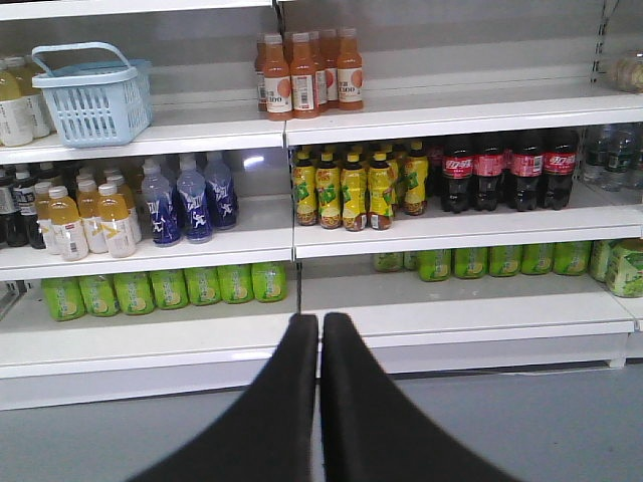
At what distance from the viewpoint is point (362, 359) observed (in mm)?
93

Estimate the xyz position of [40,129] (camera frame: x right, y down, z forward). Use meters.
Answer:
(-0.671, -0.229, 1.188)

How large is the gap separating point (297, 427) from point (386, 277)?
4.967ft

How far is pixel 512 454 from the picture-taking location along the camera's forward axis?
3.721 feet

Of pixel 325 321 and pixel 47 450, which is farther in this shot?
pixel 47 450

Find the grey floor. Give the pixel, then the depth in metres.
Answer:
(564, 421), 1.215 metres

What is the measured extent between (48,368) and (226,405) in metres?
0.47

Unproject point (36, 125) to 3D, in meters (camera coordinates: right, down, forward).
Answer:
(-0.674, -0.236, 1.178)

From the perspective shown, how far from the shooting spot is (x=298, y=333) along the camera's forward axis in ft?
0.34

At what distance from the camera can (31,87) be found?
1.16m

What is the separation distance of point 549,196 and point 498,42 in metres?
0.46

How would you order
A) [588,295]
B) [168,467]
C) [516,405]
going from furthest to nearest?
[588,295] > [516,405] > [168,467]

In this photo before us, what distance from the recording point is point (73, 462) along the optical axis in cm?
118.0

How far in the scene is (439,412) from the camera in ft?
4.14

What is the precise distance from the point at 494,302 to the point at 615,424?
0.40 m

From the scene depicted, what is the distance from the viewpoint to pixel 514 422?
121.9 centimetres

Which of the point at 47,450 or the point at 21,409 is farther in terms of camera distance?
the point at 21,409

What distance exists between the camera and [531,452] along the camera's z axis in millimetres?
1138
